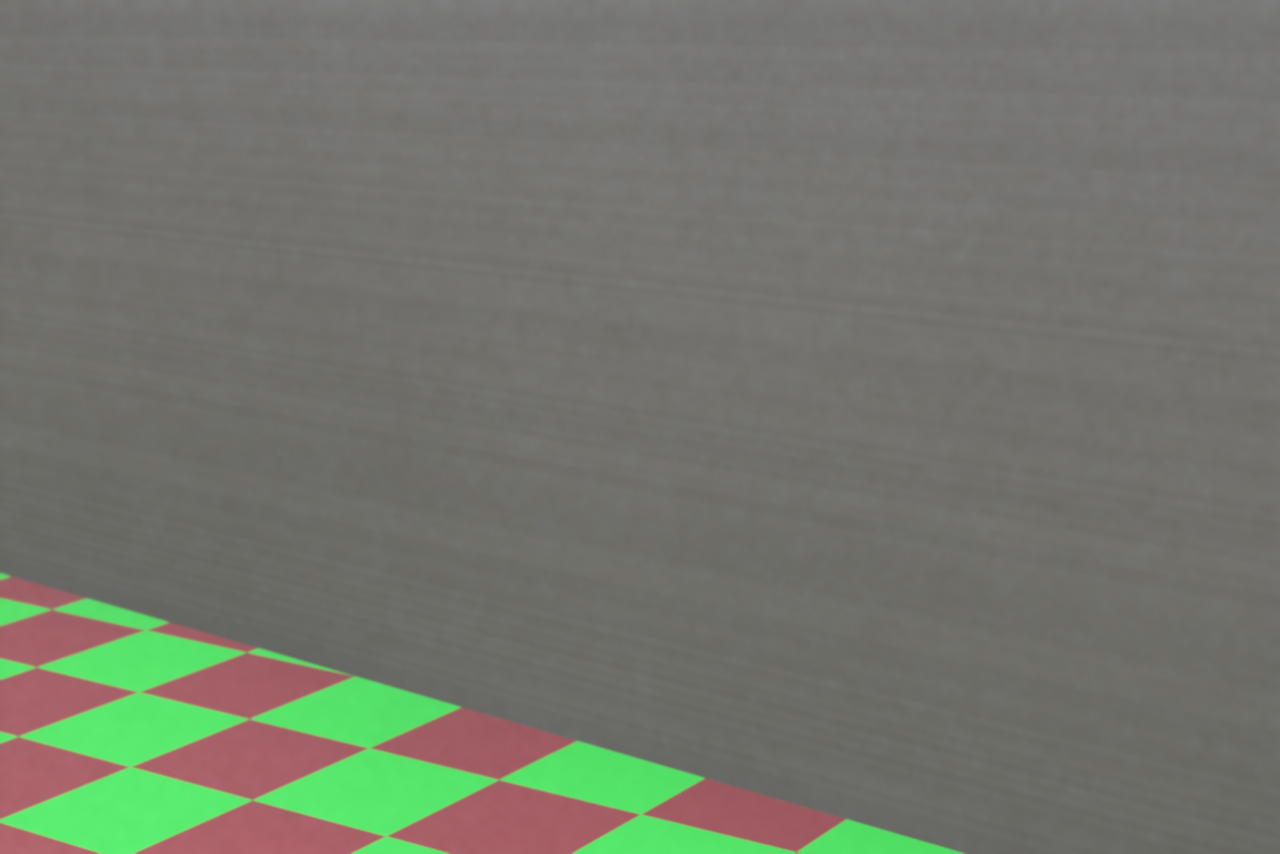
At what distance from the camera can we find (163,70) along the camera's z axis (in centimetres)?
25.1

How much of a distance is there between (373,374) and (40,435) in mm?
65

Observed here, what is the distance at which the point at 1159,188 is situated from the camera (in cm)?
17.2

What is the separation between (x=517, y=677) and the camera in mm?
229

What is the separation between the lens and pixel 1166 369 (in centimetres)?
17.4

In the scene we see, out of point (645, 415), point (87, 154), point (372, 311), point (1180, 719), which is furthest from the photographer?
point (87, 154)

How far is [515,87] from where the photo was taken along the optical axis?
215mm

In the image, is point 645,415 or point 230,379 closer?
point 645,415

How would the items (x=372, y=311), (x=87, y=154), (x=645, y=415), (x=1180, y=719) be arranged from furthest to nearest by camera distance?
(x=87, y=154), (x=372, y=311), (x=645, y=415), (x=1180, y=719)

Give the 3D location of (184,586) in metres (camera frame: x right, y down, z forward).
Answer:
(-0.055, 0.019, 0.265)

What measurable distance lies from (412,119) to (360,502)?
4.3cm

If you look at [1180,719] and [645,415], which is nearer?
[1180,719]

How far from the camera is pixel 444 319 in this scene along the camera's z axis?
227mm

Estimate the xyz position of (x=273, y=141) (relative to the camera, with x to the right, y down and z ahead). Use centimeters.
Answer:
(-4.0, -3.1, 24.0)

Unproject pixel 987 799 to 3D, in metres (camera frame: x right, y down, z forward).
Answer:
(0.030, 0.033, 0.192)

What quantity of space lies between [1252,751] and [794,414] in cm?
5.0

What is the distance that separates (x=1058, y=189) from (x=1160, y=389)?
1.8 centimetres

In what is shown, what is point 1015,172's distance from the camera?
7.08 inches

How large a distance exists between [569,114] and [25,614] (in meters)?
0.107

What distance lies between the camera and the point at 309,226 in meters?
0.239

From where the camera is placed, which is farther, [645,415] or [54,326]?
[54,326]

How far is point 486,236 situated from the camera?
221 millimetres

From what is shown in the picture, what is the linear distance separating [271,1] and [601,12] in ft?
0.156
